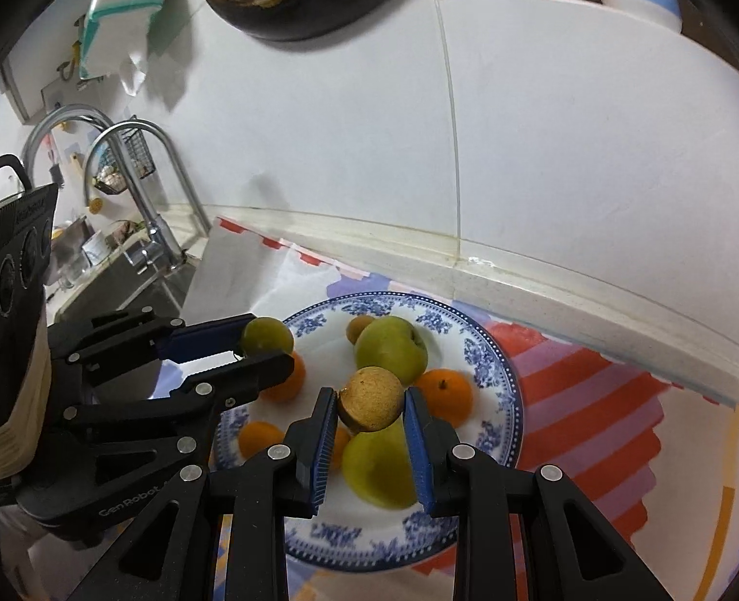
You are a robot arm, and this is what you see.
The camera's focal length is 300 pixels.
Along the viewing direction, how far away is the surface at (x=342, y=59)? Tell me briefly.
Answer: Close to 6.6 inches.
Which is at a greater distance from the camera, the surface at (x=328, y=194) or the surface at (x=489, y=82)? Tell me briefly.
Answer: the surface at (x=328, y=194)
what depth is the surface at (x=418, y=65) at
Tell me briefly.
Answer: About 5.8 inches.
Less than 20 inches from the camera: is that where the surface at (x=339, y=357) is?
Answer: Yes
I need the depth offset of the surface at (x=250, y=408) relative to the surface at (x=387, y=546), please. Tell me briefly.
Answer: Just about 3.3 inches.
Please determine how far apart the surface at (x=339, y=357) and the surface at (x=250, y=408) are. Tell me briefly.
Answer: approx 3.2 inches
